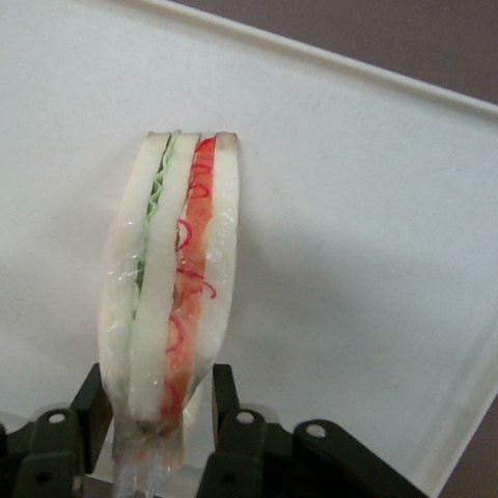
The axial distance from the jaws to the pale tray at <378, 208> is 5 centimetres.
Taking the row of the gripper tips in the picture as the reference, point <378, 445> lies below it.
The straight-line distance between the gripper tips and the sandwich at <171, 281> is 5 centimetres.
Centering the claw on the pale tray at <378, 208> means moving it 11 centimetres to the right and 7 centimetres up.
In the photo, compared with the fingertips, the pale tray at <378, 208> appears higher.
